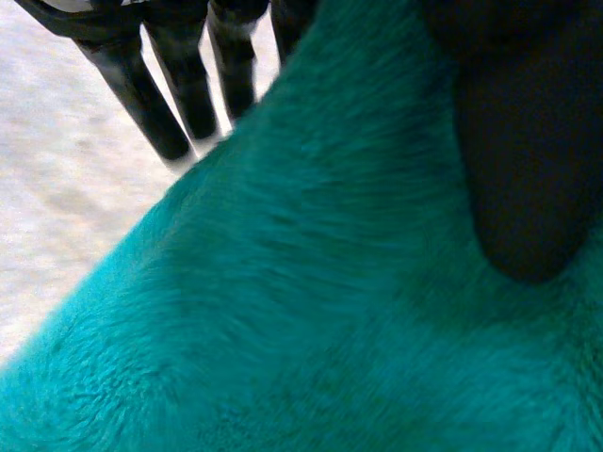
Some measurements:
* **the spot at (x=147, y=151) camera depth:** 57.0 centimetres.
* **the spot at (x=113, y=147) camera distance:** 53.3 centimetres.
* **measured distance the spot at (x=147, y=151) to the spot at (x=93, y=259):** 18.1 centimetres.
